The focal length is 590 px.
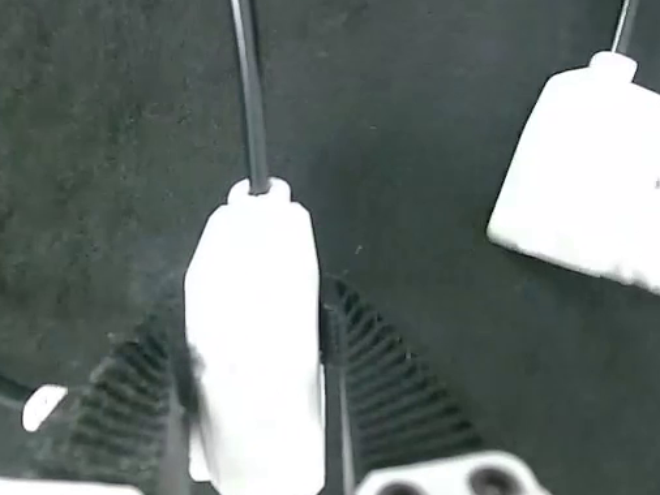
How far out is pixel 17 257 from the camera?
0.481ft

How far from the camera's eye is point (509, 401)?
7.14 inches

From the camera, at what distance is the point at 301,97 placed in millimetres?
151

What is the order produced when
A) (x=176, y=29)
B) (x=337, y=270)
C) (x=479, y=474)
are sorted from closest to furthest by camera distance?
(x=479, y=474)
(x=176, y=29)
(x=337, y=270)

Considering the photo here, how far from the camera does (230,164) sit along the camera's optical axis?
5.97 inches

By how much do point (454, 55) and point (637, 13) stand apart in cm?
5.4

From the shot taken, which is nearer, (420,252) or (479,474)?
(479,474)

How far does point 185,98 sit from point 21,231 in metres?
0.05

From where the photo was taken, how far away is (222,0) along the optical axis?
14.3 cm

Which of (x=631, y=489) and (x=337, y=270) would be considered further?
(x=631, y=489)

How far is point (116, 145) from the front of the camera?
5.72 inches

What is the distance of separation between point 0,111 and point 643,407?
20.2 cm

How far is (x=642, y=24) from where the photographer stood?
0.543 feet

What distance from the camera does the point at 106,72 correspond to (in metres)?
0.14

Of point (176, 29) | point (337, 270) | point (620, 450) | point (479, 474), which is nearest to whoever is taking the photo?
point (479, 474)

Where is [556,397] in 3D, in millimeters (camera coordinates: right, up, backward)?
(68, -45, -185)

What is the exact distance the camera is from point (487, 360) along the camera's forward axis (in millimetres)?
177

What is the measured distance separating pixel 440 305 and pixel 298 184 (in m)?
0.05

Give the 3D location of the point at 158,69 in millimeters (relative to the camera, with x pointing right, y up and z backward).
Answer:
(-42, 44, -143)

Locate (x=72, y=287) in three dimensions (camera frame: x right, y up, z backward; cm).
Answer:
(-6.6, -1.0, -15.1)

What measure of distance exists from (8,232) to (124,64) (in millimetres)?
51

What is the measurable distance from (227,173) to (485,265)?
0.08 metres

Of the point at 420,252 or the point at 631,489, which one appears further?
the point at 631,489
